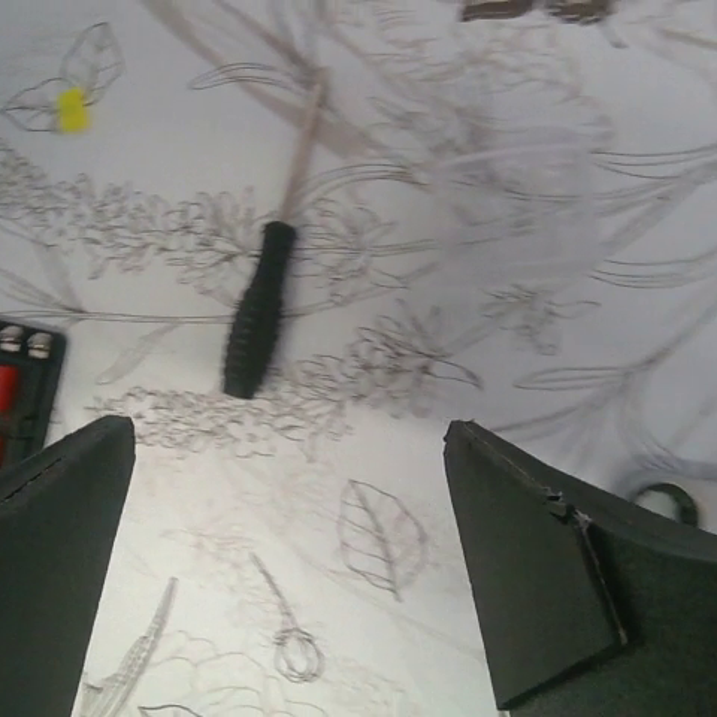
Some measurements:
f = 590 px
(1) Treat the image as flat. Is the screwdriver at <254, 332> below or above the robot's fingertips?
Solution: above
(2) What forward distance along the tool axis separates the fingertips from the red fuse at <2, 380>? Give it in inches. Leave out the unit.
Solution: 2.7
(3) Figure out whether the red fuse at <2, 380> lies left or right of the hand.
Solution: left
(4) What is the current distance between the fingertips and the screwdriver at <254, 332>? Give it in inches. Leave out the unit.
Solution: 3.6
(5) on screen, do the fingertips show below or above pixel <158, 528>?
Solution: above
